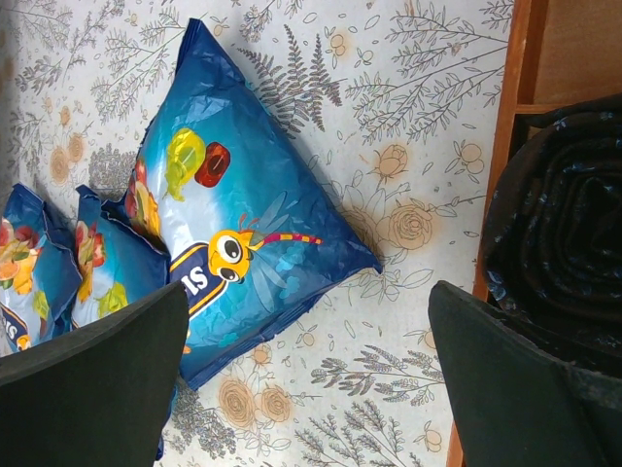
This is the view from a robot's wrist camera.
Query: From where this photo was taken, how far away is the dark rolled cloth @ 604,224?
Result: Approximately 0.164 meters
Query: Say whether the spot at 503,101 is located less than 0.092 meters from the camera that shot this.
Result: No
